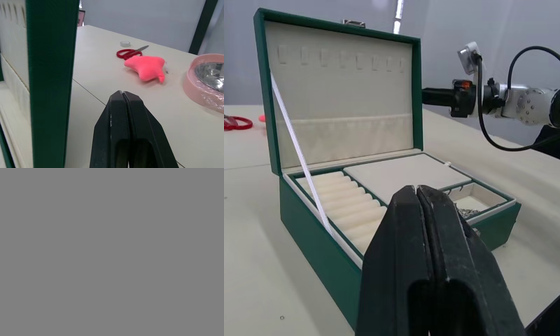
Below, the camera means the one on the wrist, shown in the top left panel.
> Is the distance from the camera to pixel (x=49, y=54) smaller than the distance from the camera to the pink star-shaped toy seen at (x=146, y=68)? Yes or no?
yes
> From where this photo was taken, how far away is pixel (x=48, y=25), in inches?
The camera sees pixel (x=48, y=25) at a depth of 3.1 inches.
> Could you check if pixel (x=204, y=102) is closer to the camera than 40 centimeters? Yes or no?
yes
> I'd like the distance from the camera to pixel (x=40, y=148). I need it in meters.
Seen from the camera, pixel (x=40, y=148) lies at a depth of 0.110 meters.
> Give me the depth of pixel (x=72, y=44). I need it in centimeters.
In camera coordinates, pixel (x=72, y=44) has a depth of 8.9 centimeters.
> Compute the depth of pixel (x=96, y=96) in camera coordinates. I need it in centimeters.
Looking through the camera, pixel (x=96, y=96) is about 29.7 centimeters away.
